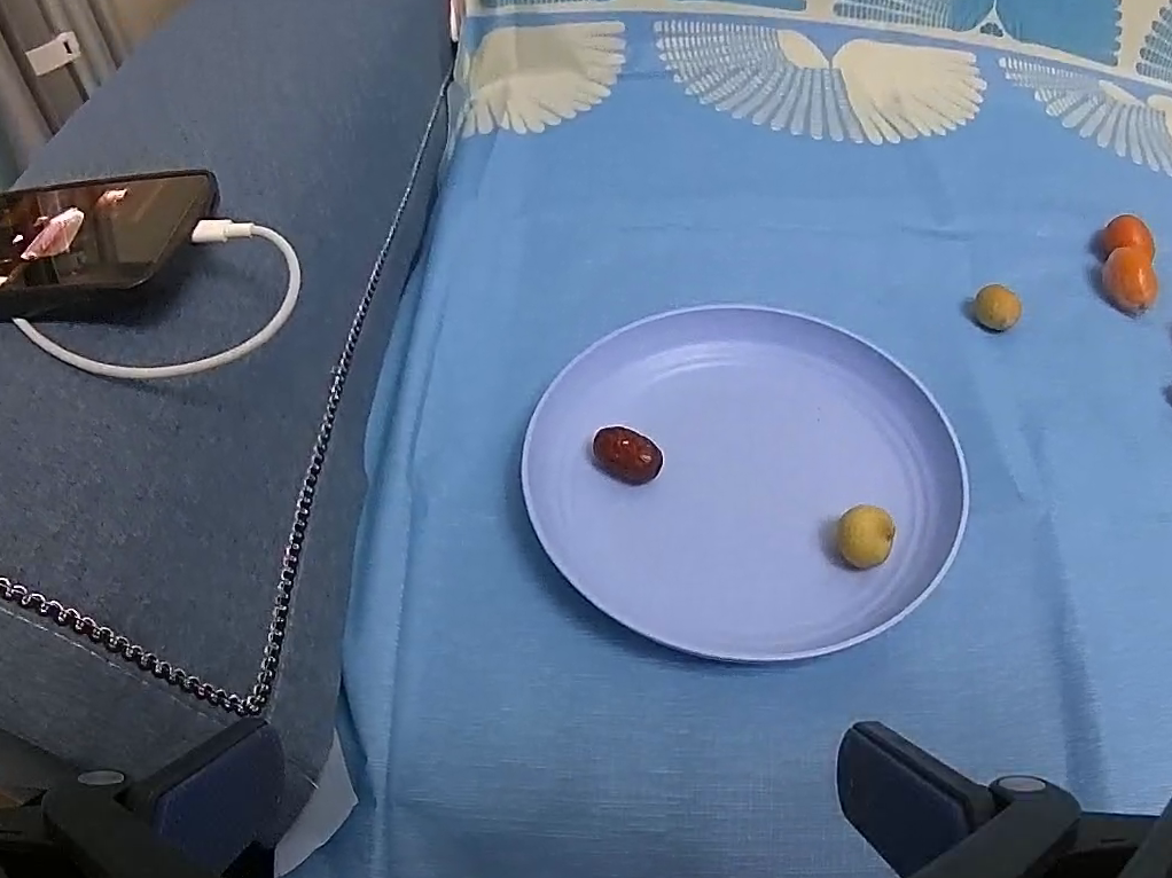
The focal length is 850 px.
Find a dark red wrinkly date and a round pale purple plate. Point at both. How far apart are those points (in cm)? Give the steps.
Dark red wrinkly date: pixel (626, 456), depth ≈ 38.2 cm
Round pale purple plate: pixel (779, 421), depth ≈ 40.6 cm
Difference across the image ≈ 7.9 cm
Depth difference = 40.6 - 38.2 = 2.4 cm
Distance = √(difference across the image² + depth difference²) = √(7.9² + 2.4²) = 8.3 cm
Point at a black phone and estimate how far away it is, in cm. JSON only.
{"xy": [53, 250], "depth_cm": 27.2}
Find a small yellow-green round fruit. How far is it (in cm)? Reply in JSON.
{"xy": [868, 528], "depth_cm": 34.7}
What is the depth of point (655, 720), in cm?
32.9
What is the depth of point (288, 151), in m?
0.369
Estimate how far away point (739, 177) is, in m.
0.537
